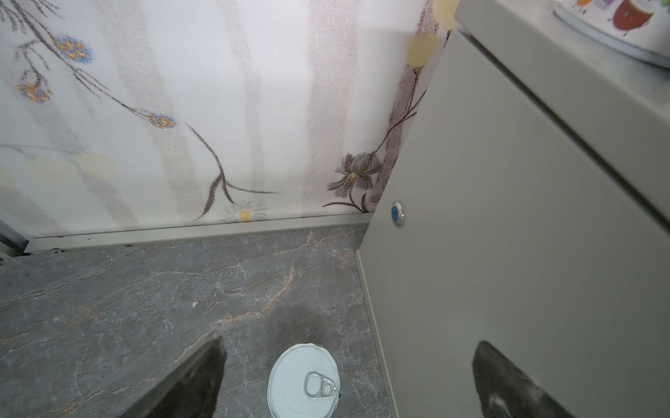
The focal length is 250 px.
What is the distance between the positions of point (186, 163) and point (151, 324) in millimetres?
198

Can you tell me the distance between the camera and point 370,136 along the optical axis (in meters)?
0.38

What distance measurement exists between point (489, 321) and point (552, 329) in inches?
1.61

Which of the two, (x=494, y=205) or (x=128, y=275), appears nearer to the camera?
(x=494, y=205)

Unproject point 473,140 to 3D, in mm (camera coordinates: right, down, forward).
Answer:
(91, -42, 160)

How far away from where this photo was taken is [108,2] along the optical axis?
218 millimetres

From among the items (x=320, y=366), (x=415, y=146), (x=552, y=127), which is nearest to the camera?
(x=552, y=127)

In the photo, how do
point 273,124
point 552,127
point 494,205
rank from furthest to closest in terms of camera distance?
point 273,124, point 494,205, point 552,127

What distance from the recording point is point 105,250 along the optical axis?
1.234ft

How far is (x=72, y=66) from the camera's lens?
0.811ft

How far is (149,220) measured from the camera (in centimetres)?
41.3

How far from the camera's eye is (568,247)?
4.25 inches

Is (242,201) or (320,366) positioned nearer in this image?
(320,366)

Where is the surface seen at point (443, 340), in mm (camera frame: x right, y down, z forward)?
(90, 101, 203)

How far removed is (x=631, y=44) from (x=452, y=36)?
0.307ft

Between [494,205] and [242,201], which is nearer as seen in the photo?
[494,205]

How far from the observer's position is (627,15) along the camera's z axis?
0.11 meters

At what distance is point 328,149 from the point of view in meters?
0.39

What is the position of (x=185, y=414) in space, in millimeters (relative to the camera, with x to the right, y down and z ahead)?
(-45, 58, 78)

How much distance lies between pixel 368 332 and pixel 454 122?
0.964ft

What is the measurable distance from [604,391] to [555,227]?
64 mm

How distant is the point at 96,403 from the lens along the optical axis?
0.928ft

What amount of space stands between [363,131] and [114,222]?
0.40m
